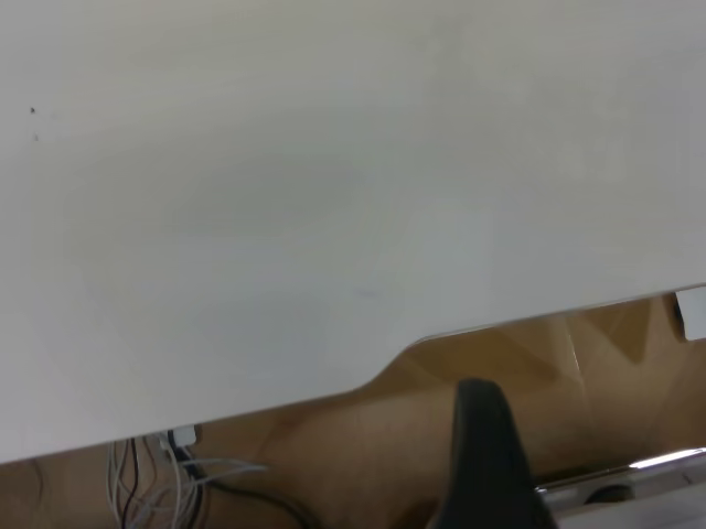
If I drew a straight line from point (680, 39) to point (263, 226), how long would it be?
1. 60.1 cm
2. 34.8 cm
2
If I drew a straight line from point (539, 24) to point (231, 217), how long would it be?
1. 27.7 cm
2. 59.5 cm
1
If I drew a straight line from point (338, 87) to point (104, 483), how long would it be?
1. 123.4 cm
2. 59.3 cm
1
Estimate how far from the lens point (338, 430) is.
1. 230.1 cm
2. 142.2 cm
2
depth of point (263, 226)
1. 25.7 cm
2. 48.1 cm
2
